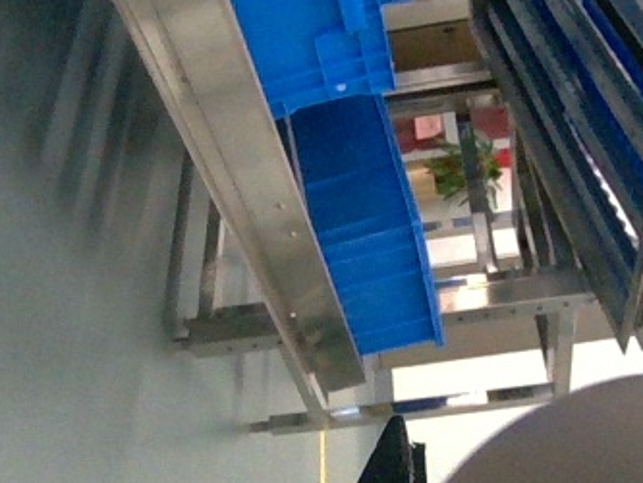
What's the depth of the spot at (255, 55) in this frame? 0.84 meters.
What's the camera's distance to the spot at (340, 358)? 1.29 meters.
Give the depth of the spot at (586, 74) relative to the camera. 1.34 meters.
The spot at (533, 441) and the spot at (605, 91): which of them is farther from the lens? The spot at (605, 91).
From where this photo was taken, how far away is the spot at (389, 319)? 1.25 meters.
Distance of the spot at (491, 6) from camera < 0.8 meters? Nope.
